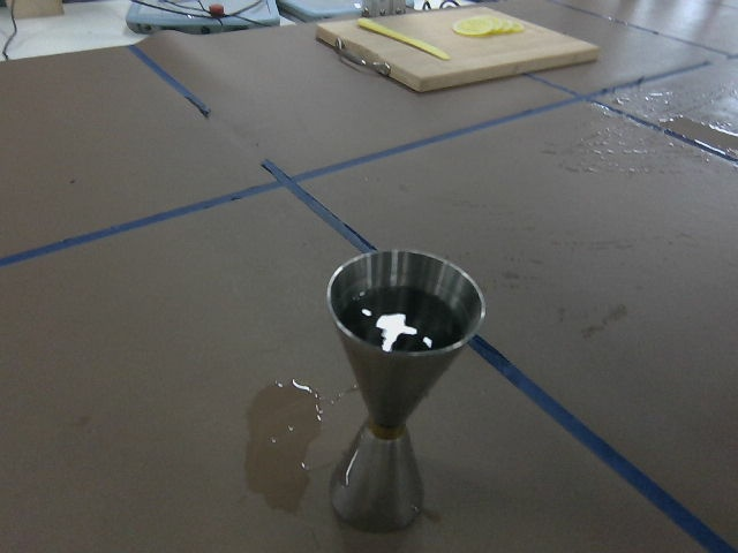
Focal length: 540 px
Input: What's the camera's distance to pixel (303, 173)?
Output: Maybe 45 centimeters.
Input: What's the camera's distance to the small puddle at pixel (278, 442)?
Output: Maybe 26 centimeters.
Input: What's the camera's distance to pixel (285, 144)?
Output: Maybe 49 centimeters.
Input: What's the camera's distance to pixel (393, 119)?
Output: Maybe 55 centimeters.
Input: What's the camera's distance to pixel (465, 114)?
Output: Maybe 57 centimeters.
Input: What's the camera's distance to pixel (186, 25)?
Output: Maybe 104 centimeters.
